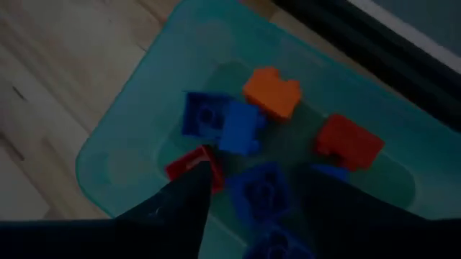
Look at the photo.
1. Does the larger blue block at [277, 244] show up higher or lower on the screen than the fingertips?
lower
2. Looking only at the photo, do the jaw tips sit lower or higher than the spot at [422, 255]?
higher
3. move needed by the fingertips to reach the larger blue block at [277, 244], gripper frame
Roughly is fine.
17 mm right, 59 mm down, 13 mm forward
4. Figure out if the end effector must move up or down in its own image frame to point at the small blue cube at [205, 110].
up
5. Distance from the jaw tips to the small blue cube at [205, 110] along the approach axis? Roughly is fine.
~51 mm
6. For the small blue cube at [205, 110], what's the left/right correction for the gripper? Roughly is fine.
28 mm left
